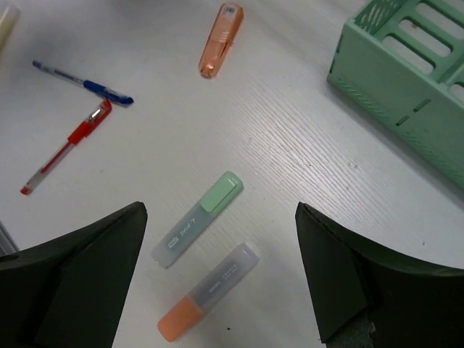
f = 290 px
If air were blown at the blue pen at (x=94, y=87) from the photo's middle outward, which way would the blue pen at (x=94, y=87) be pushed, right or left? Left.
If the right half of the photo were blacked out, could you still see the blue pen at (x=94, y=87)? Yes.
